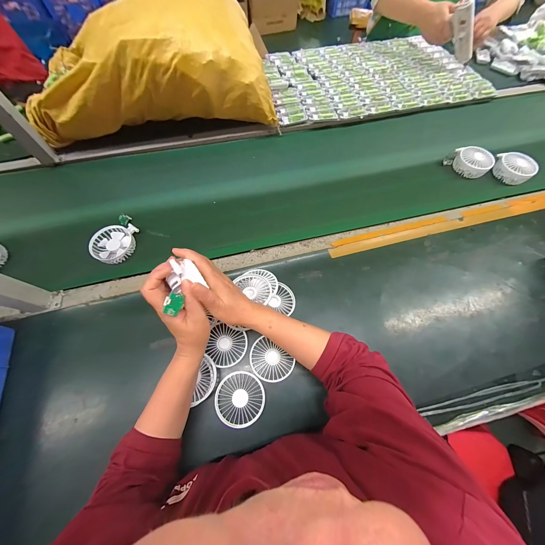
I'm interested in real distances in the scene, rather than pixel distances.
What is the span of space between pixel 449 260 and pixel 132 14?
967 millimetres

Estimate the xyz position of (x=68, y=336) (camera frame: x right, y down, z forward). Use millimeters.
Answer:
(-413, 130, 464)

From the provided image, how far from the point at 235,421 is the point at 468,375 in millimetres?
448

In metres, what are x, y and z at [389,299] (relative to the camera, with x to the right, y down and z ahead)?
(0.257, 0.060, 0.503)

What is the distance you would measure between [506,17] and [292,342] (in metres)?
1.491

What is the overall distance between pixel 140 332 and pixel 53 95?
625mm

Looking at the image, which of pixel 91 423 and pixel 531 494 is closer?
pixel 91 423

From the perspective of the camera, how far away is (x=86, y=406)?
0.430 metres

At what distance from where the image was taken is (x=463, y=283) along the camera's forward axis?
511 mm

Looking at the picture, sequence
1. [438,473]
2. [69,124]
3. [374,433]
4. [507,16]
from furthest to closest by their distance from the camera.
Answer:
[507,16] → [69,124] → [374,433] → [438,473]

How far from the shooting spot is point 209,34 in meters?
0.574

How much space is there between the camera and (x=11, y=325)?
47.6cm

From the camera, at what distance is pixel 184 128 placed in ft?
2.424

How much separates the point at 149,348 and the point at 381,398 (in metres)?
0.428

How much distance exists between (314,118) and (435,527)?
2.871 feet

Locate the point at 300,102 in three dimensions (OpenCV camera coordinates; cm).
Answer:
(9.3, -56.3, 75.9)

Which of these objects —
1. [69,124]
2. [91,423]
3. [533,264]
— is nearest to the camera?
[91,423]

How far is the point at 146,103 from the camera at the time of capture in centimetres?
60.7

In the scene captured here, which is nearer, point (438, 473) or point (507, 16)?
point (438, 473)

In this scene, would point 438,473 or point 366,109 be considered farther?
point 366,109

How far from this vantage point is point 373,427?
22.9 centimetres

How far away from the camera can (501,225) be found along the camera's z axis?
56.8 cm

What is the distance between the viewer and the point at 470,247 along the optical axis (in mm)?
545
